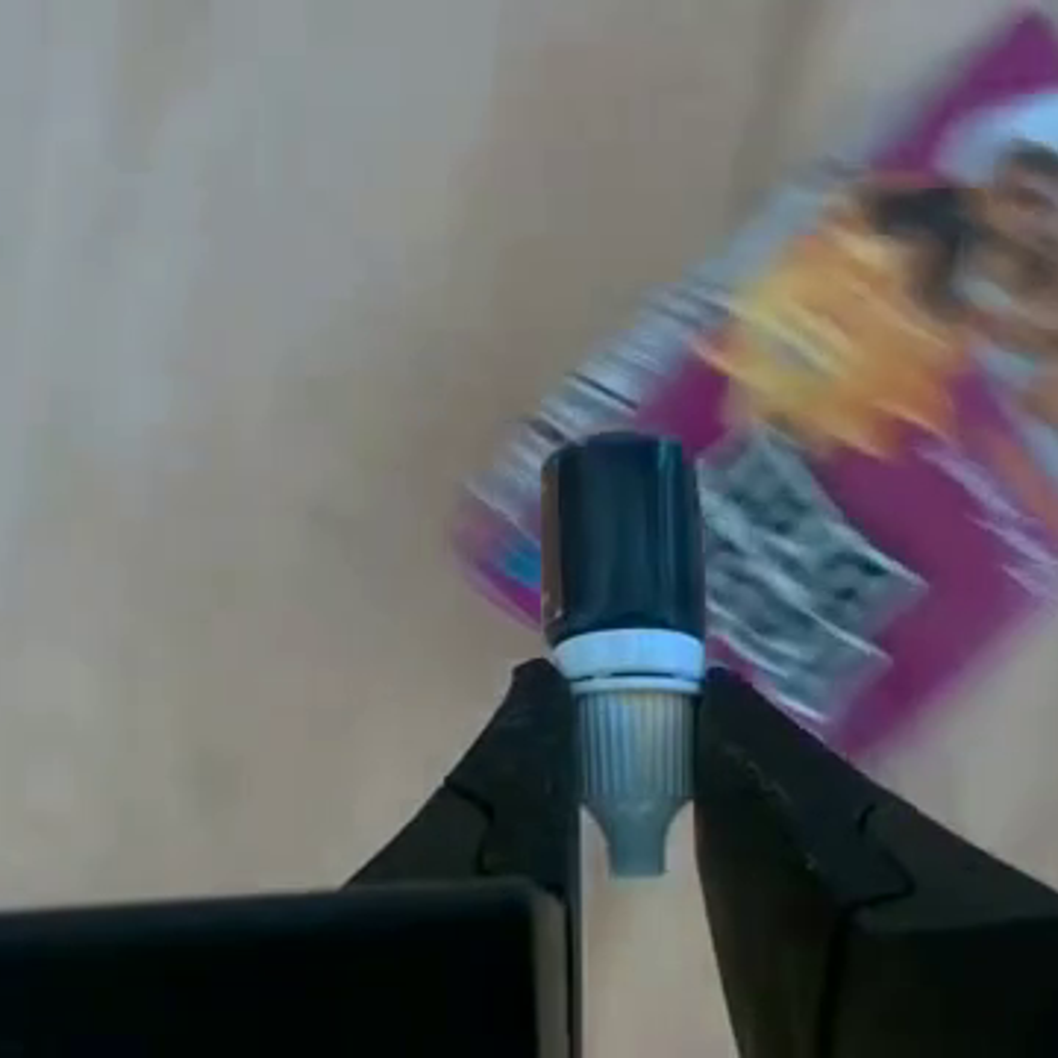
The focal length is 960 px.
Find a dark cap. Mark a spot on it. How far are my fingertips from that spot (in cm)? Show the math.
Where the fingertips would meet: pixel (636, 704), depth ≈ 11.0 cm
Dark cap: pixel (621, 524), depth ≈ 10.5 cm
Forward = object depth - fingertip depth = 10.5 - 11.0 = -0.5 cm
Right of the fingertips ≈ -0.2 cm
Down from the fingertips ≈ -2.1 cm
Straight-line distance = √(forward² + right² + down²) = √((-0.5)² + (-0.2)² + (-2.1)²) = 2.2 cm
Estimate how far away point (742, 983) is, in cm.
8.0
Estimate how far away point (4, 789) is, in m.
0.175
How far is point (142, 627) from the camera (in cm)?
17.3
